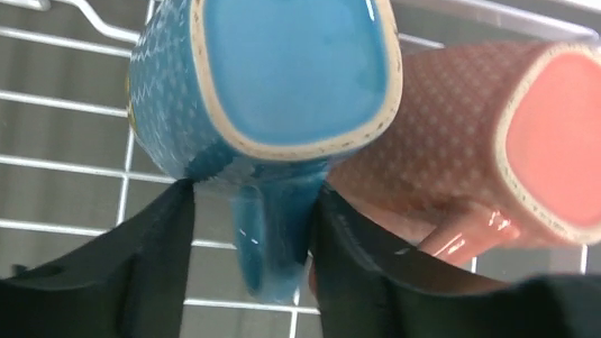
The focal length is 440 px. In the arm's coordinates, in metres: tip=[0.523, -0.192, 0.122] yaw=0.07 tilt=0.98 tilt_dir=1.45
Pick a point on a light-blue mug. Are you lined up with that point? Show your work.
Light-blue mug: at (265, 66)
Spot straight below the gripper: (250, 188)
Gap right in the picture: about -0.011 m (as if seen from straight overhead; perspective puts the point's pixel right of the landing spot)
Gap up in the picture: about 0.029 m
Picture right, in the arm's axes = (cos(yaw), sin(yaw)) = (cos(0.07), sin(0.07)) = (0.998, 0.070)
Picture up, in the arm's axes = (-sin(yaw), cos(yaw)) = (-0.070, 0.998)
Move = gap right * picture right + gap up * picture up = -0.011 * (0.998, 0.070) + 0.029 * (-0.070, 0.998) = (-0.013, 0.028) m
Goal = tip + move = (0.523, -0.192) + (-0.013, 0.028) = (0.510, -0.164) m
Distance to move = sqrt((-0.013)^2 + 0.028^2) = 0.031 m
Lined up (within 0.02 m)? 0.031 >= 0.02, so no
